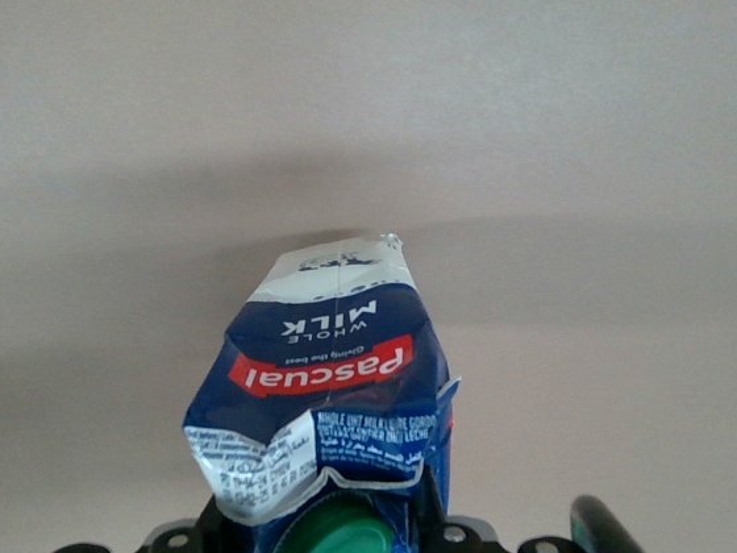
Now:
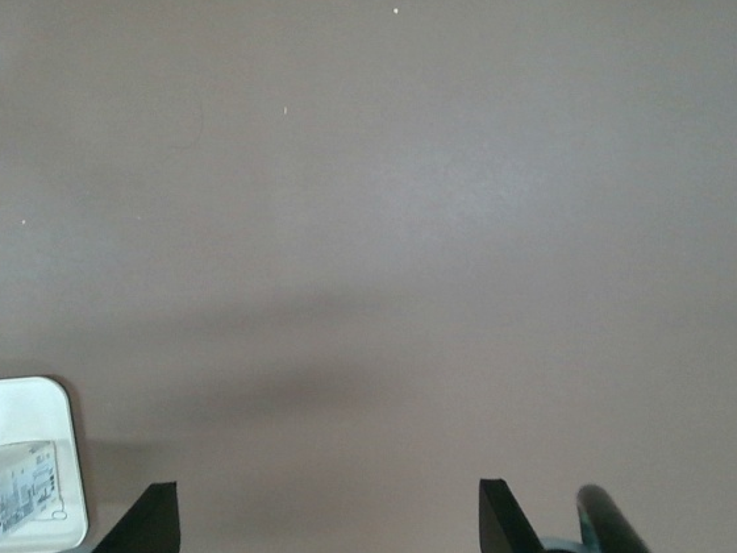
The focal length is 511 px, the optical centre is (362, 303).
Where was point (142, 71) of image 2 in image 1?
out of view
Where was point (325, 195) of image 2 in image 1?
[278, 88]
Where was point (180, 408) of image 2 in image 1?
[72, 387]
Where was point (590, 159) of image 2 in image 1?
[708, 58]
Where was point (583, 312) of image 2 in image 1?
[649, 295]
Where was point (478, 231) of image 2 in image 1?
[513, 163]
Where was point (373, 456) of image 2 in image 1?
hidden
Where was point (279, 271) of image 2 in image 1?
[206, 206]
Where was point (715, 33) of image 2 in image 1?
out of view
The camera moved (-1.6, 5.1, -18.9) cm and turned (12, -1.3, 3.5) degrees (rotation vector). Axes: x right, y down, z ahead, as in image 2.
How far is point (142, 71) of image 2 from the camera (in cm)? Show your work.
Match in image 1: out of view, so can't triangulate
Depth by eye ≈ 55.4 cm
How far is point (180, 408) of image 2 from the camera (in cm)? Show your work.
Match in image 1: (72, 387)
Lens distortion: small
Corrected for the turn = (72, 387) rotated by (-12, 1.3, -3.5) degrees = (79, 519)
Disparity in y = 519 - 408 = 111 px
Pixels from centre = 519 - 303 = 216 px
Depth = (focal length · move down - pixels from centre · move ahead) / disparity = (511 · 5.1 - 216 · (-18.9)) / 111 = (2606.1 - (-4082.4)) / 111 = 6688.5 / 111 = 60.3 cm
